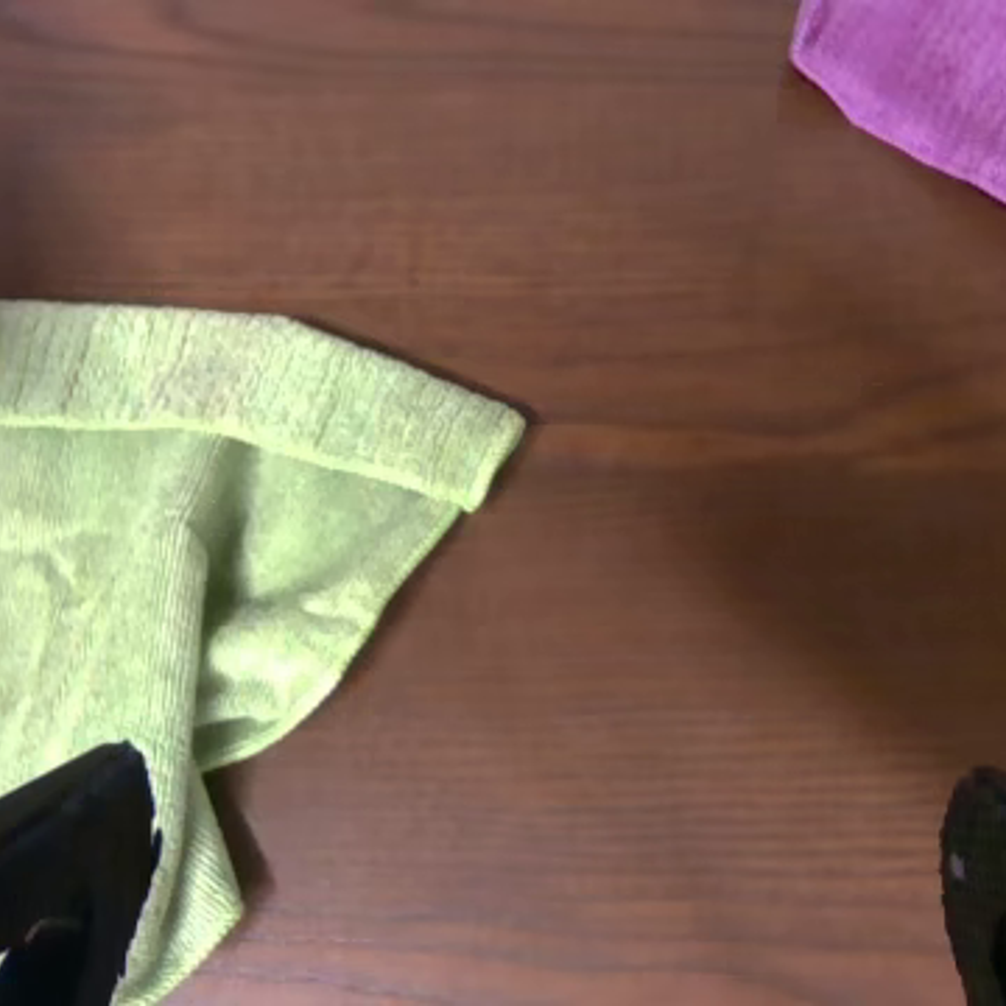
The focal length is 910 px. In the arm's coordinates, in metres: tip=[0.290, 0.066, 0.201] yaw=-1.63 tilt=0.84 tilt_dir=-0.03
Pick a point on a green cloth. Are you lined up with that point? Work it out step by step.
Green cloth: at (101, 507)
Where the gripper would land, going straight down: (571, 874)
Error right in the image: about -0.171 m
Error up in the image: about 0.122 m
Image right, in the arm's axes = (cos(yaw), sin(yaw)) = (cos(-1.63), sin(-1.63)) = (-0.059, -0.998)
Image up, in the arm's axes = (-sin(yaw), cos(yaw)) = (0.998, -0.059)
Move = error right * image right + error up * image up = -0.171 * (-0.059, -0.998) + 0.122 * (0.998, -0.059) = (0.132, 0.163) m
New position = tip + move = (0.290, 0.066) + (0.132, 0.163) = (0.422, 0.229) m
Distance to move = sqrt(0.132^2 + 0.163^2) = 0.210 m
Lined up (within 0.02 m)? 0.210 >= 0.02, so no
